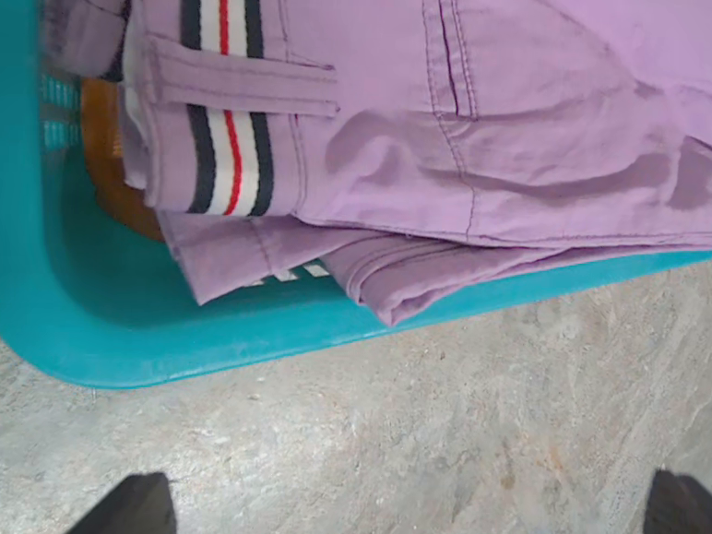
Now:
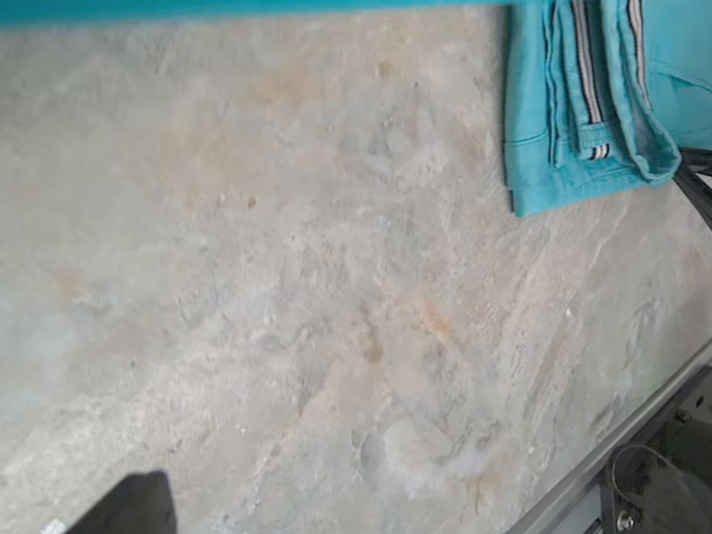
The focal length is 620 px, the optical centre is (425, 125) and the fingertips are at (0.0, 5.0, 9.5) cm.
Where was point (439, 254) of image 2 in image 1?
[564, 406]
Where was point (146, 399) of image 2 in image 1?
[362, 493]
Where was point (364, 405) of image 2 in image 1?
[497, 522]
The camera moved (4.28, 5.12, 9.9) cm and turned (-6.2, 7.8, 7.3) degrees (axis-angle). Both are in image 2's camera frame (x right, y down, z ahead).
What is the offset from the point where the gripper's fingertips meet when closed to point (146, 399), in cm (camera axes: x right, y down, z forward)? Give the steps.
Match in image 1: (362, 493)
Lens distortion: small
Without the rotation = (362, 493) rotated by (6.2, -7.8, -7.3) degrees = (323, 423)
Parallax in x = 323 - 146 = 177 px
Pixels from centre = 323 - 425 = -102 px
Depth = (focal length · move right - pixels from centre · move ahead) / parallax = (620 · 4.28 - (-102) · 9.9) / 177 = (2653.6 - (-1009.8)) / 177 = 3663.4 / 177 = 20.7 cm
Right of the camera ≈ -9.3 cm
Down from the camera ≈ 8.6 cm
Offset = (right, down, depth) - fingertips = (-9.3, 8.6, 20.7) - (0.0, 5.0, 9.5) = (-9.3, 3.6, 11.2) cm
Between the fingers? no
